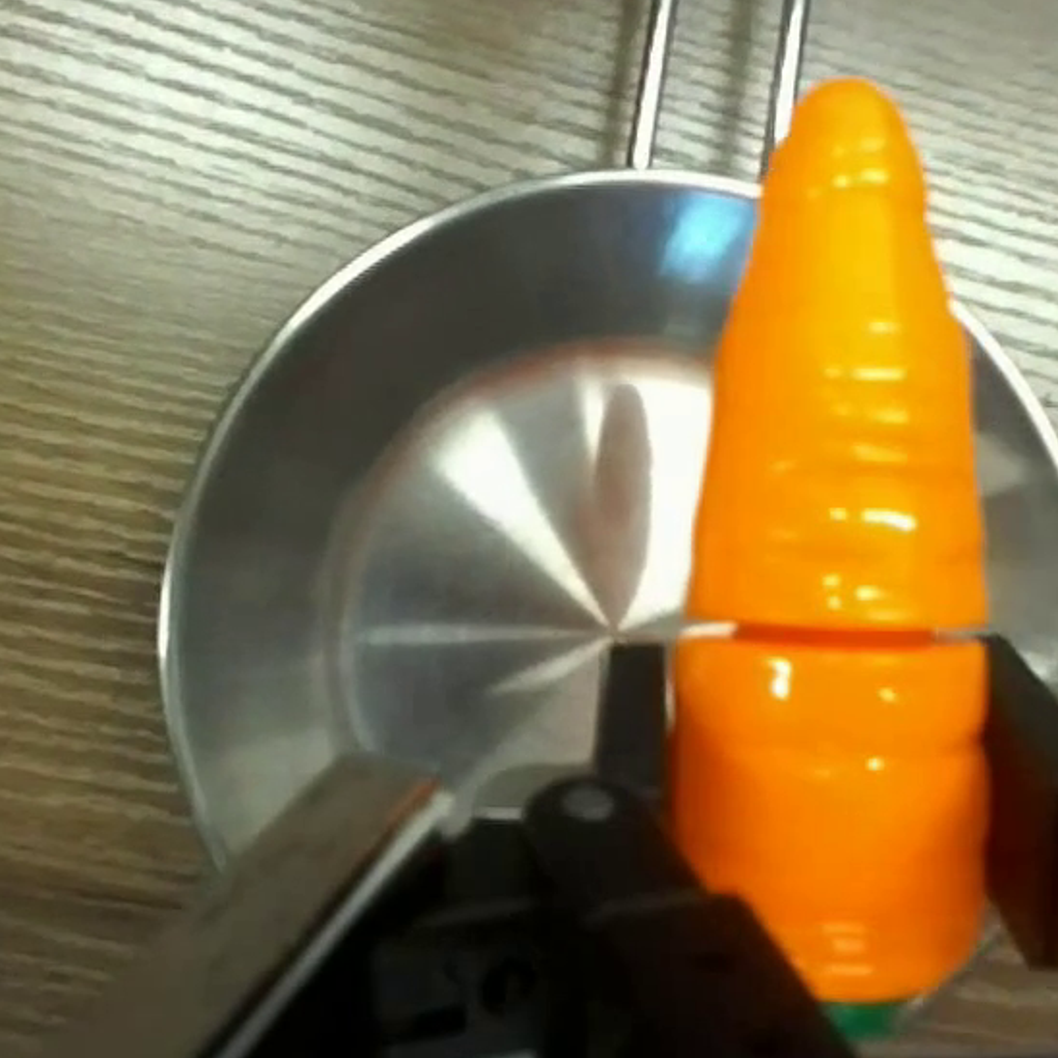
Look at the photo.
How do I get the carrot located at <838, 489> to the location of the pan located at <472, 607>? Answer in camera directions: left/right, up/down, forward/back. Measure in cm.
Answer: 4.3 cm left, 1.3 cm down, 8.9 cm forward
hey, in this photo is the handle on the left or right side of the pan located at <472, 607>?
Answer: Right
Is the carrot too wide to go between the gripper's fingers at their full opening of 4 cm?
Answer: Nope
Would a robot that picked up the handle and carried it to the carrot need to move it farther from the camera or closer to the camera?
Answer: Closer
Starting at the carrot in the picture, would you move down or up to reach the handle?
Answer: Up
